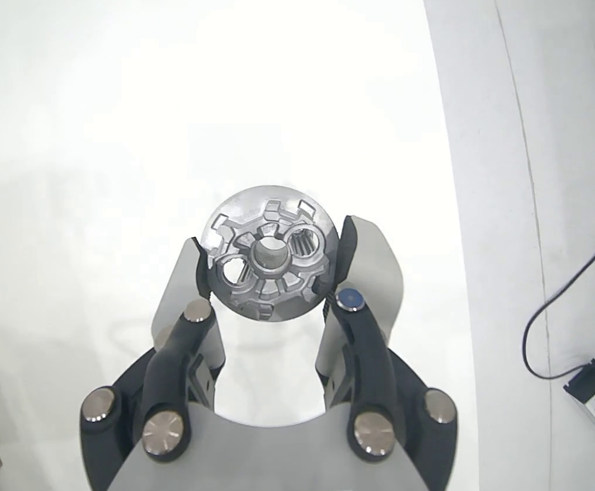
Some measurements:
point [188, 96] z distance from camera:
18.0 centimetres
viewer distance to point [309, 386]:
22.5 centimetres
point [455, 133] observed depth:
67.6 centimetres
